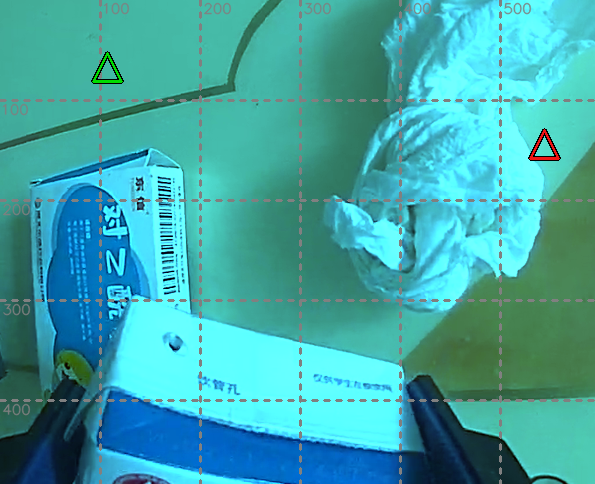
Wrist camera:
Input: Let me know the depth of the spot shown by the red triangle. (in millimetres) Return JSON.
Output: {"value_mm": 139}
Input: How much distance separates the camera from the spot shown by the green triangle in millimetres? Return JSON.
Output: {"value_mm": 192}
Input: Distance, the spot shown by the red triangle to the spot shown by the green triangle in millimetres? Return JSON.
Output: {"value_mm": 157}
